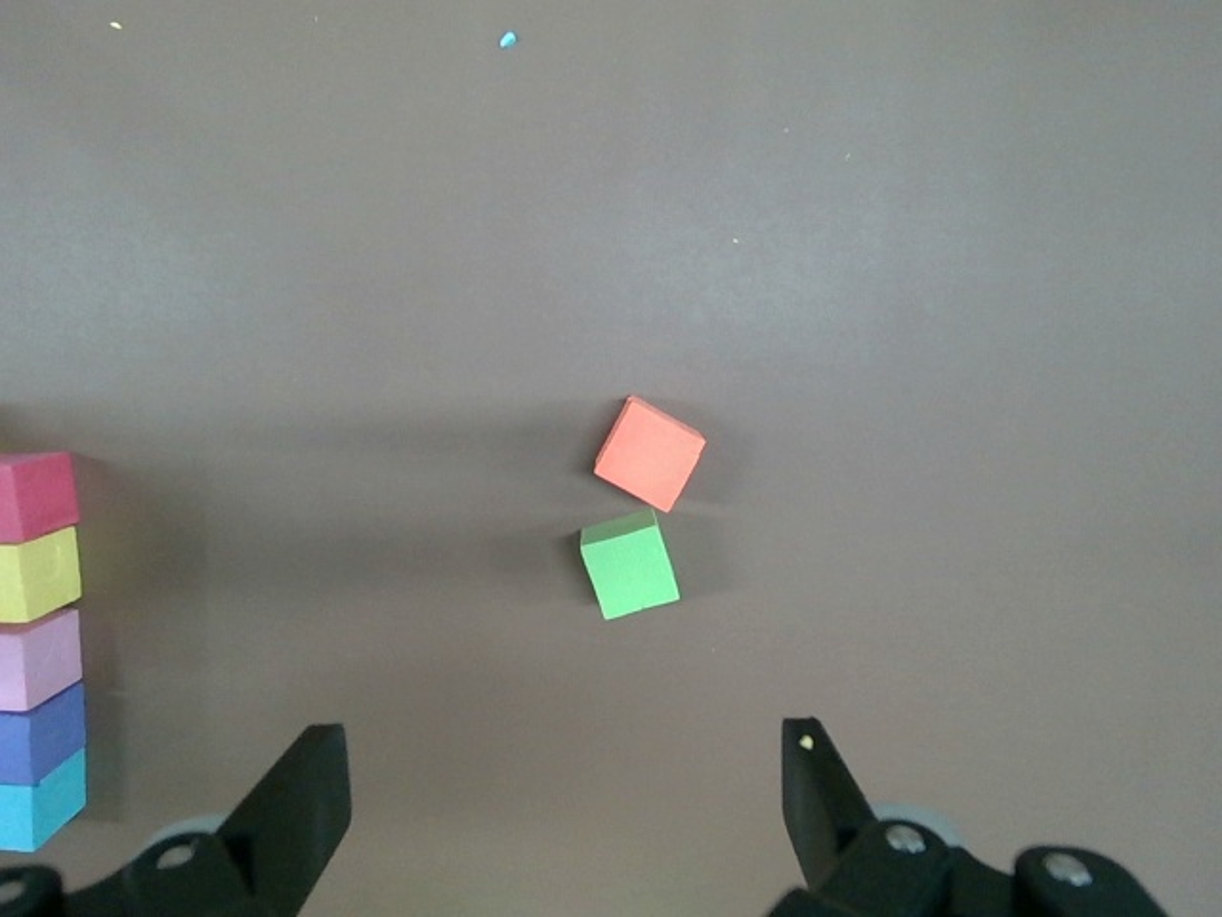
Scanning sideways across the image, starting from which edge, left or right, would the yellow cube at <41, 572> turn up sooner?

left

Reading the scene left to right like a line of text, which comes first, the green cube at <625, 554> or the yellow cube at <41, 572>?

the yellow cube

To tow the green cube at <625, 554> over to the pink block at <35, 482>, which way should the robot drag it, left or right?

left

